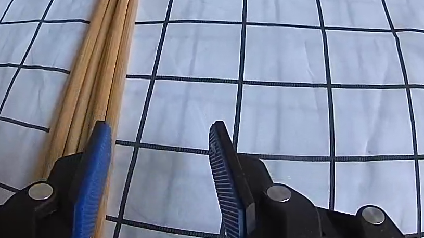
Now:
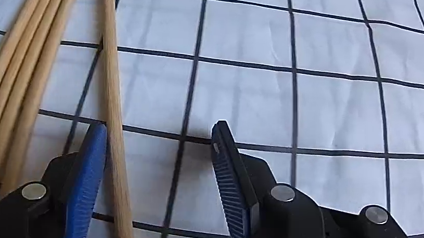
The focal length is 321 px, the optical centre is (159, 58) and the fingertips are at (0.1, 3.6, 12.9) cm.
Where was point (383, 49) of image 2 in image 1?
[409, 56]
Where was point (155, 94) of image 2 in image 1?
[206, 117]
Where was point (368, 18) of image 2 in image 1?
[395, 27]
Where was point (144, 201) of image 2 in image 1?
[201, 213]
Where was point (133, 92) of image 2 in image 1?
[186, 116]
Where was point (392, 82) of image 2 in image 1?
[419, 87]
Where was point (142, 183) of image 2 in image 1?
[198, 197]
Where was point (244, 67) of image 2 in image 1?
[283, 86]
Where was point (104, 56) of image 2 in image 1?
[157, 85]
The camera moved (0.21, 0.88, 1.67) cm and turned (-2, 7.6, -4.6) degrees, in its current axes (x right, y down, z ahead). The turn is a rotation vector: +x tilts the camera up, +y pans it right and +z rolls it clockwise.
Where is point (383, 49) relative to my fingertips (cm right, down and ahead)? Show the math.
In image 1: (409, 56)
Lens distortion: too large to triangulate
Depth by eye ≈ 14.1 cm
Right of the camera ≈ 12.0 cm
Down from the camera ≈ -0.5 cm
Offset = (right, down, depth) - fingertips = (12.0, -0.5, 14.1) - (0.1, 3.6, 12.9) = (11.9, -4.1, 1.2) cm
Between the fingers? no
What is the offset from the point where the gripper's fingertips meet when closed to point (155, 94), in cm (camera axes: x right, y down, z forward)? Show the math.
In image 1: (206, 117)
Lens distortion: too large to triangulate
Depth by eye ≈ 13.9 cm
Right of the camera = (x - centre x) × depth / focal length = (155 - 159) × 13.9 / 321 = -0.2 cm
Down from the camera = (y - centre y) × depth / focal length = (94 - 58) × 13.9 / 321 = 1.6 cm
Offset = (right, down, depth) - fingertips = (-0.2, 1.6, 13.9) - (0.1, 3.6, 12.9) = (-0.3, -2.0, 1.0) cm
Between the fingers? maybe
